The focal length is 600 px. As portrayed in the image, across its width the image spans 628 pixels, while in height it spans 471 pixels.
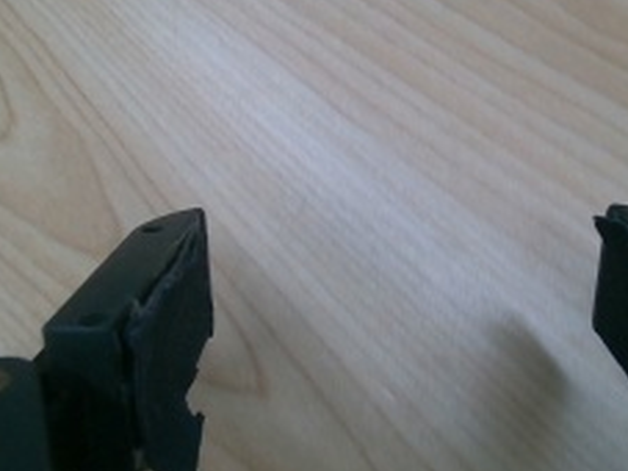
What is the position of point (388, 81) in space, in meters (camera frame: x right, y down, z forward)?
(0.018, -0.037, 0.142)

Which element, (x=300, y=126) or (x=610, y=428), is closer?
(x=610, y=428)

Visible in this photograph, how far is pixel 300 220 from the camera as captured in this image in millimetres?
127

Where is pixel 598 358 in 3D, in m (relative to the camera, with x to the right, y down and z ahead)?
(0.057, 0.024, 0.117)

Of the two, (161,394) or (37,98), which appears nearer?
(161,394)

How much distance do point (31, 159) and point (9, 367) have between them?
76 millimetres

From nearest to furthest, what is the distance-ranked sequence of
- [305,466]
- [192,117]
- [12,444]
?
[12,444] < [305,466] < [192,117]

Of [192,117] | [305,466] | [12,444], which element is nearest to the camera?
[12,444]

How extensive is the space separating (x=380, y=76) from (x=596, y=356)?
0.078 meters

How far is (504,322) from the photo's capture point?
0.119 metres

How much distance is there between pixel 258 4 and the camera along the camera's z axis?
5.91 inches

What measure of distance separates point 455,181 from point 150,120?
6.9 cm

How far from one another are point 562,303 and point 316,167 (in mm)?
59

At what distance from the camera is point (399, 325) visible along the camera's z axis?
0.119m

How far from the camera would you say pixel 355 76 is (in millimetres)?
142

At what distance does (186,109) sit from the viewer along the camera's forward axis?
5.39 inches

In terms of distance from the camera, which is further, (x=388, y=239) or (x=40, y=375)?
(x=388, y=239)

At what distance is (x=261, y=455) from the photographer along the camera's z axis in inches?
4.29

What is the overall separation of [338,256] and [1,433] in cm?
7.6

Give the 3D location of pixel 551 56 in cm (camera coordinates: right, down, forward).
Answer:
(6.1, -4.6, 14.7)

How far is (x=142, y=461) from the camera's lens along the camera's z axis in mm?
69

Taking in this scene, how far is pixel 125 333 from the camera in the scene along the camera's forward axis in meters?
0.066
